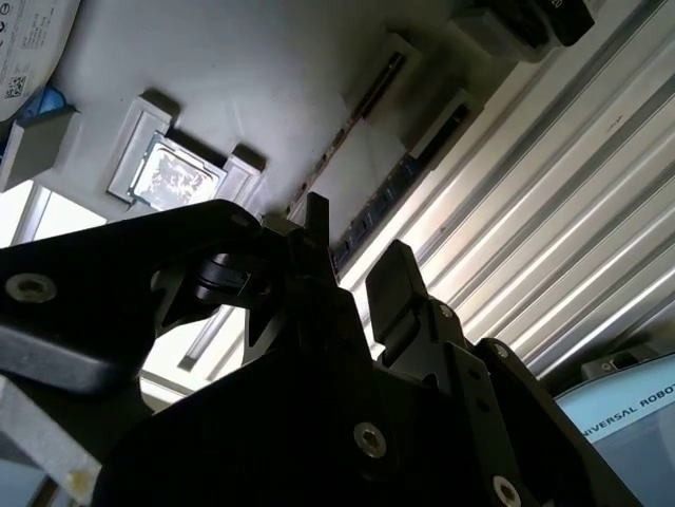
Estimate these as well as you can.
the surface at 637,338 behind the surface at 203,246 (depth) = 20 cm
the surface at 522,245 behind the surface at 512,55 (depth) = 8 cm
measured depth of the surface at 237,286 = 10 cm
